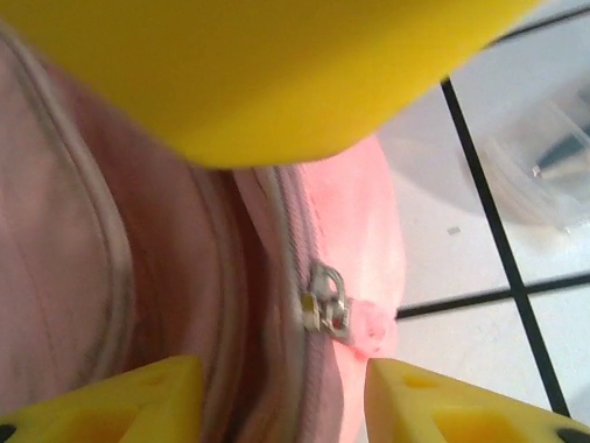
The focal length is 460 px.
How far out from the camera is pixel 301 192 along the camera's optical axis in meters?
0.096

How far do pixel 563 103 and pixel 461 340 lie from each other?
0.092 metres

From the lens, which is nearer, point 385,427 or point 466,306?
point 385,427

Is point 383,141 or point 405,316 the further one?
point 383,141

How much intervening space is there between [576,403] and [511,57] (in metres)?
0.124

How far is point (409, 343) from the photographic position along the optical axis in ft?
0.496

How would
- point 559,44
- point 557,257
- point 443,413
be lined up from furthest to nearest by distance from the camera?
1. point 559,44
2. point 557,257
3. point 443,413

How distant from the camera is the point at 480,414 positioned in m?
0.073

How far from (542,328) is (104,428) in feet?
0.411

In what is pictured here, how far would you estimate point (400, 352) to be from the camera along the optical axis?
151mm

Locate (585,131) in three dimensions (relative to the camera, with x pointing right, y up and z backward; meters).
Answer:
(0.091, 0.028, -0.146)

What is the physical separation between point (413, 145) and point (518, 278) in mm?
61

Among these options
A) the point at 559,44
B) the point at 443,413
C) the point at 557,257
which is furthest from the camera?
the point at 559,44

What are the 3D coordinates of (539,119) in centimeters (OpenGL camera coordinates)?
(8.6, 3.6, -16.5)

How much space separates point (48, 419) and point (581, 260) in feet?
0.485

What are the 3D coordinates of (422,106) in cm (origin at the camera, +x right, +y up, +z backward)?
(5.1, 4.6, -18.4)

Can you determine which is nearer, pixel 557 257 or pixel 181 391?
pixel 181 391

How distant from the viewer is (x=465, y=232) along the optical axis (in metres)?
0.159

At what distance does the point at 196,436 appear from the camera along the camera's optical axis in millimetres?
86

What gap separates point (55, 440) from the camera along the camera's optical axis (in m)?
0.061

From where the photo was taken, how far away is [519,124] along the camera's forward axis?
0.167 metres

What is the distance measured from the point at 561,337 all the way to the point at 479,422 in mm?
81

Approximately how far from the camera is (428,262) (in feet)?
0.522
